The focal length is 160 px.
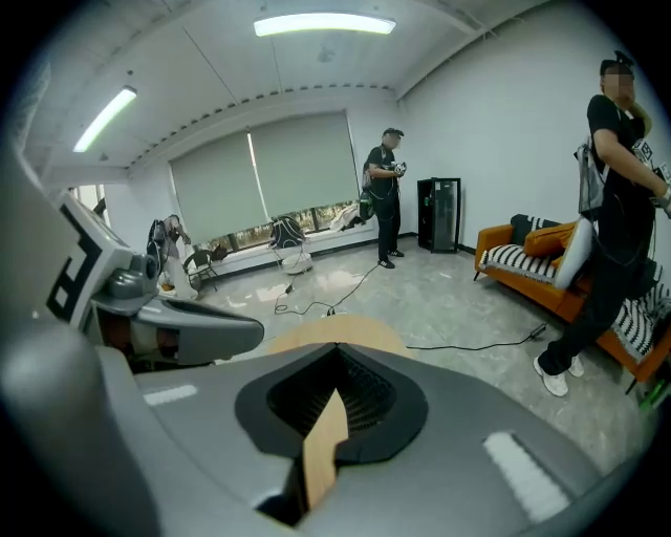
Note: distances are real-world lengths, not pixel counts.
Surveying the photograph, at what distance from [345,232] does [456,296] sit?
6.608ft

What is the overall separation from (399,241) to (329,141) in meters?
2.181

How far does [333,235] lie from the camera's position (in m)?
2.750

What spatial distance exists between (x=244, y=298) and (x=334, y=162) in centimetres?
256.3

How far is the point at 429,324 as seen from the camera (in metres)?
0.998

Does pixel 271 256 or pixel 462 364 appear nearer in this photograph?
pixel 462 364

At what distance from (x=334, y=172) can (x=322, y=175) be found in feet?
0.749

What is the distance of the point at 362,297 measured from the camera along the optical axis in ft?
4.825

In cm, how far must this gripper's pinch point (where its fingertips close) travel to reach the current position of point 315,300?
149.7

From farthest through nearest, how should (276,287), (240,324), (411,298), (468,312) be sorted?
(276,287) → (411,298) → (468,312) → (240,324)

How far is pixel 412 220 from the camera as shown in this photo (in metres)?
2.897

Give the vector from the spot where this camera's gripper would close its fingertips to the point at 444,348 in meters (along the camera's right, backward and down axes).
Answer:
(0.643, -0.688, 0.451)

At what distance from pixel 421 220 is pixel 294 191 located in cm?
216.1

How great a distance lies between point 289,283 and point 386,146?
2.050 metres

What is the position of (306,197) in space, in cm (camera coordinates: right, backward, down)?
(-57.0, -260.6, -119.2)

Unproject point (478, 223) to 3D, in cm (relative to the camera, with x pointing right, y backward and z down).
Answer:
(178.4, -160.6, -53.8)

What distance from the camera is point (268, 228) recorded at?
8.839 feet

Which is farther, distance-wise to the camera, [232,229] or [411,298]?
[232,229]

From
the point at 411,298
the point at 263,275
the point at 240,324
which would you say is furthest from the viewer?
the point at 263,275

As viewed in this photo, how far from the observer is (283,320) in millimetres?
1344

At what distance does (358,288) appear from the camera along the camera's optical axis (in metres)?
1.618

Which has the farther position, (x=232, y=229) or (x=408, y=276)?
(x=232, y=229)

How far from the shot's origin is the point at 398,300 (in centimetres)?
132.5

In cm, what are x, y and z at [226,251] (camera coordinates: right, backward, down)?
(-211.2, -260.5, -27.7)

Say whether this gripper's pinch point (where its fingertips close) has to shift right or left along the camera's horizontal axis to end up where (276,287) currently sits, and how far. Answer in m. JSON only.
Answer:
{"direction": "left", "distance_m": 0.806}

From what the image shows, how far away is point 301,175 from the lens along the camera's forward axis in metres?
2.442

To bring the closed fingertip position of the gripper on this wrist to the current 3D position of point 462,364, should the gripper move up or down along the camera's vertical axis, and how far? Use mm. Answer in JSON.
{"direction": "down", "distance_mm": 497}
